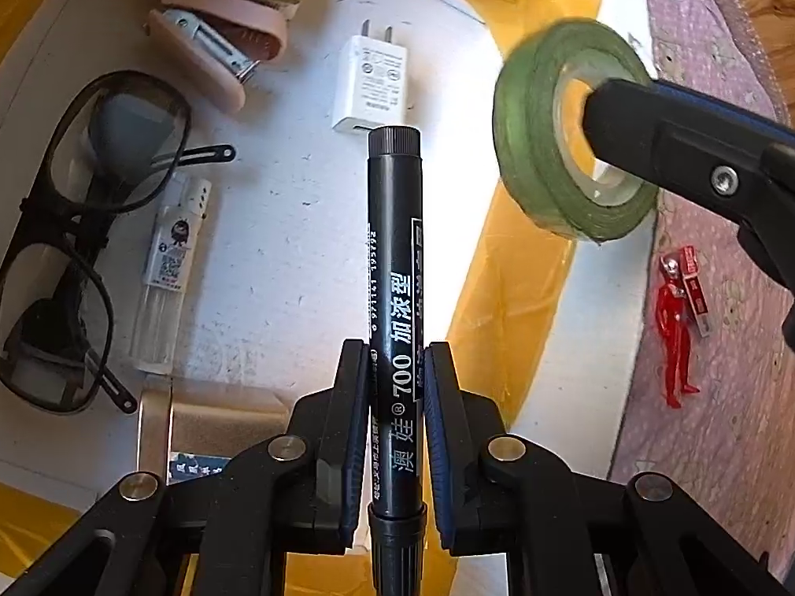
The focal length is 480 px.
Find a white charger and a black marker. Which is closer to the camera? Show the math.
White charger: pixel (370, 99), depth ≈ 21.4 cm
Black marker: pixel (396, 515), depth ≈ 10.7 cm
Compare the depths: 10.7 < 21.4
Answer: black marker
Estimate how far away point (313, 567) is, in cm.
16.6
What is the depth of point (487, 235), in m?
0.214
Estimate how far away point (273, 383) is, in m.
0.200
